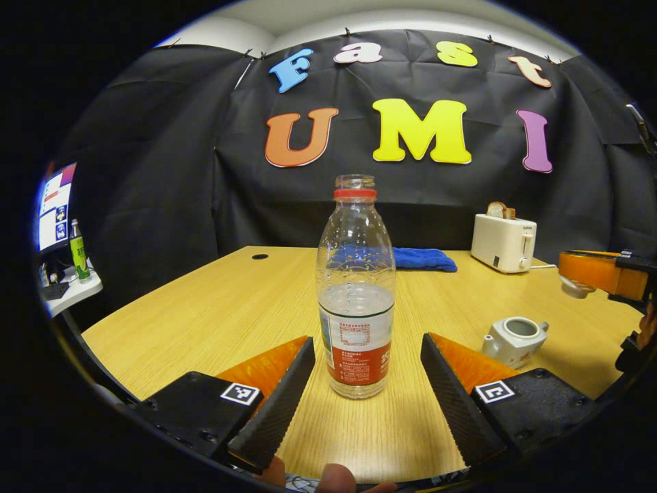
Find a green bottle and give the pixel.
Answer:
[77, 249]

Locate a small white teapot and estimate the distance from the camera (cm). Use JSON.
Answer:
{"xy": [514, 339], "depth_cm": 13.0}

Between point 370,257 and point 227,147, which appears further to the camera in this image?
point 227,147

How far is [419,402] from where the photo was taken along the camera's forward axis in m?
0.137

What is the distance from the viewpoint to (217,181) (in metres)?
0.791

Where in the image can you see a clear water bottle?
(355, 287)

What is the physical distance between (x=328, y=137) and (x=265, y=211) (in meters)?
0.376

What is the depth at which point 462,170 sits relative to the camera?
1.818ft

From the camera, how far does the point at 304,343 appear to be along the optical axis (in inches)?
5.28

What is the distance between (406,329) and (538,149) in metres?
0.794

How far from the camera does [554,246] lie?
474mm

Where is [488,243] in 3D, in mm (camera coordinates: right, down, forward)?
(414, -12, 461)

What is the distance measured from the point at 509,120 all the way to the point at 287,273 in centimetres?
91.4

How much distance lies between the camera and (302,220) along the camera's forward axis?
746 mm

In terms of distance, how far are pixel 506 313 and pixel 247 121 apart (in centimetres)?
110.3

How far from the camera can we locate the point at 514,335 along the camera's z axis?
0.133 meters

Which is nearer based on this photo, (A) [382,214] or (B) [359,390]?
(B) [359,390]

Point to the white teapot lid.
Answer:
(576, 287)

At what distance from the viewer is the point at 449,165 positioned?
0.566 meters

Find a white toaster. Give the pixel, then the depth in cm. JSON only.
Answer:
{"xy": [504, 241], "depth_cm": 39.6}

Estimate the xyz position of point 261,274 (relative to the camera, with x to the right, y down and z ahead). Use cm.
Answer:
(-16.2, 7.4, 50.0)

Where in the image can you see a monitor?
(56, 205)

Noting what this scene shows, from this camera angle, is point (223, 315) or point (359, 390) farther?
point (223, 315)
